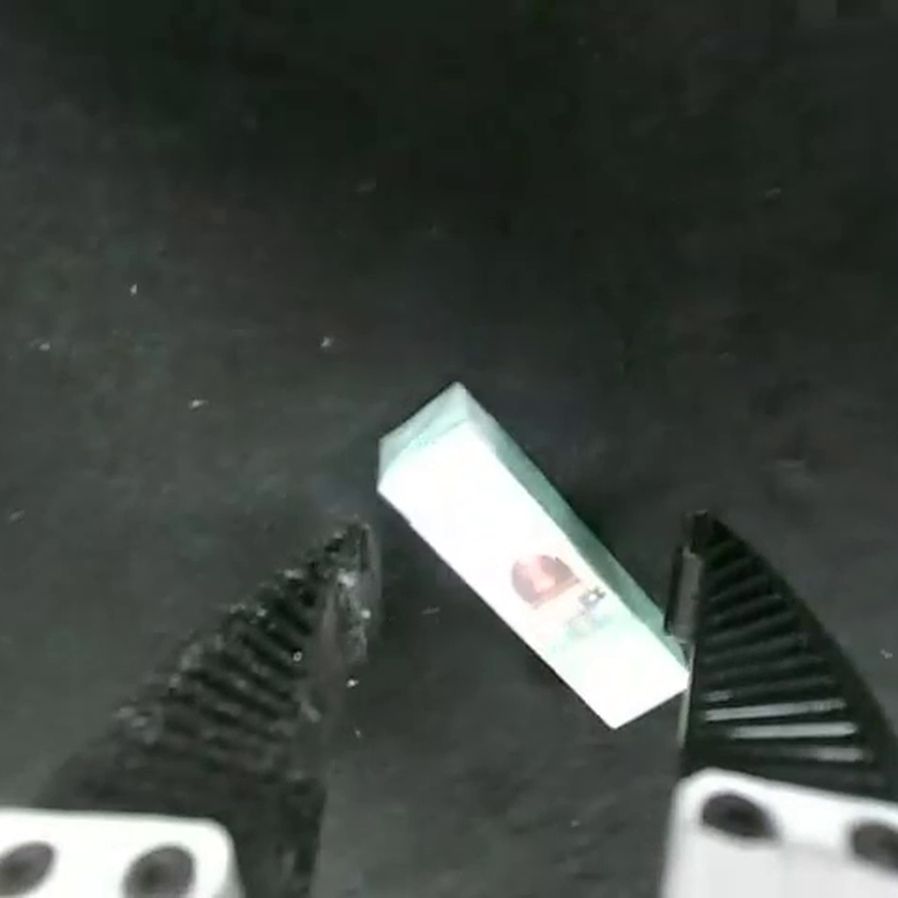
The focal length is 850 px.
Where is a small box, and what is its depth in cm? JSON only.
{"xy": [455, 476], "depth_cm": 12.5}
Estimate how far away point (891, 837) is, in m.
0.07
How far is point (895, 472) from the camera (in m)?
0.14
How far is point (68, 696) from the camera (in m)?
0.16
